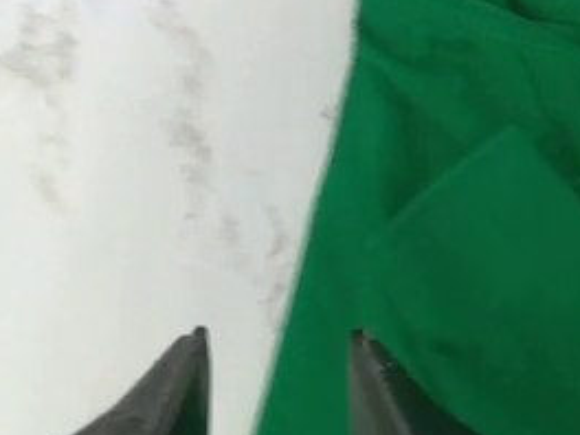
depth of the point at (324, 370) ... 222 mm
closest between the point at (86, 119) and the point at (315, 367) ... the point at (315, 367)
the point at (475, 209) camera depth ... 204 mm
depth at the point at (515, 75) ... 209 mm
